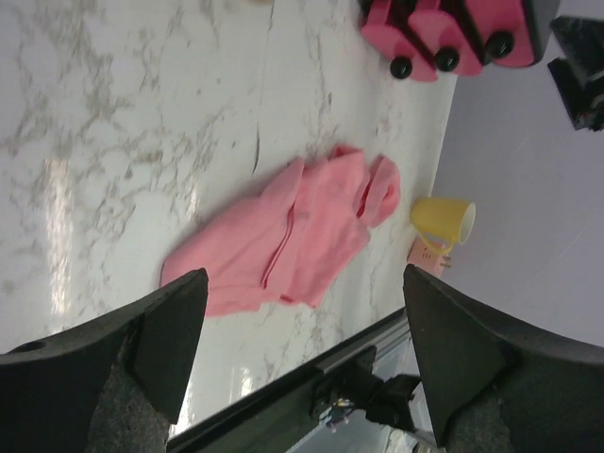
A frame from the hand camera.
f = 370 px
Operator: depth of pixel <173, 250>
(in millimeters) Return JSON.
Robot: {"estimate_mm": 336}
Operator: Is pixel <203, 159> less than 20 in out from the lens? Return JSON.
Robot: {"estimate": true}
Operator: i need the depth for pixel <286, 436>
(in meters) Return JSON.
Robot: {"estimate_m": 0.575}
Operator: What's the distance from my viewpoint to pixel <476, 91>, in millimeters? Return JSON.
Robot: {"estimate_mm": 774}
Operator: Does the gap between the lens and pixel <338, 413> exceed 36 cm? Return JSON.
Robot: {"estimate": true}
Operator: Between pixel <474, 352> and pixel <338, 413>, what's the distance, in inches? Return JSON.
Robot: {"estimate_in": 27.0}
